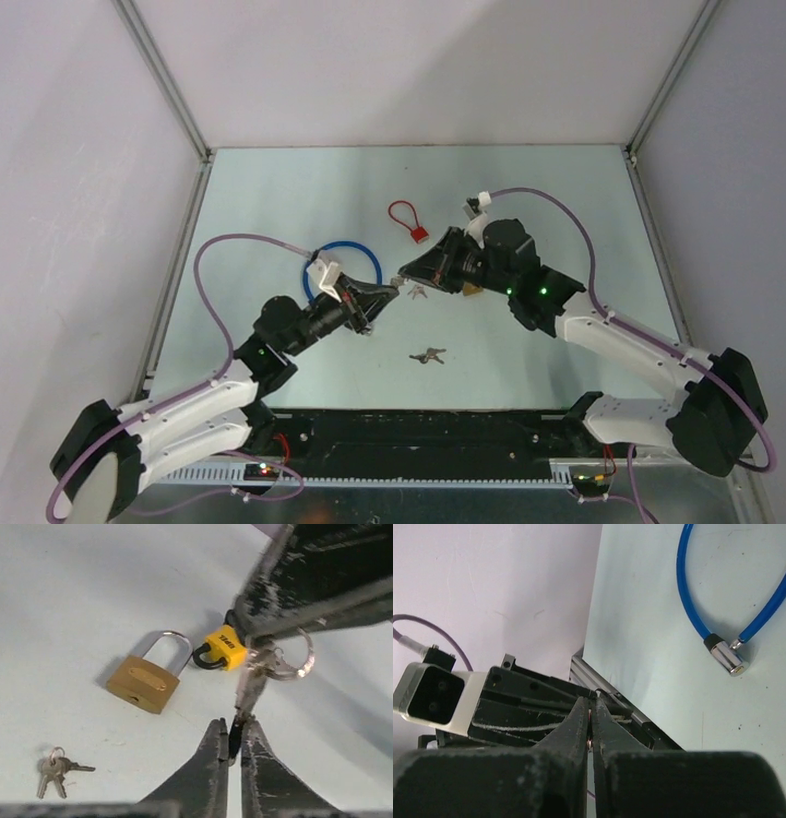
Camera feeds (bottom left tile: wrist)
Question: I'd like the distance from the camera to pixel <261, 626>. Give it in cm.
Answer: 12.9 cm

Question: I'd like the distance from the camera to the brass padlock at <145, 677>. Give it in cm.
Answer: 41.6 cm

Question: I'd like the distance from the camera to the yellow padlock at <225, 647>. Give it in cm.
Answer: 47.0 cm

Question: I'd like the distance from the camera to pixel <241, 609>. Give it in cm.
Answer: 13.2 cm

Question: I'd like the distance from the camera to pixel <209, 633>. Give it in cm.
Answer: 52.1 cm

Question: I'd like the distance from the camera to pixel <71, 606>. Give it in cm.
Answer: 47.8 cm

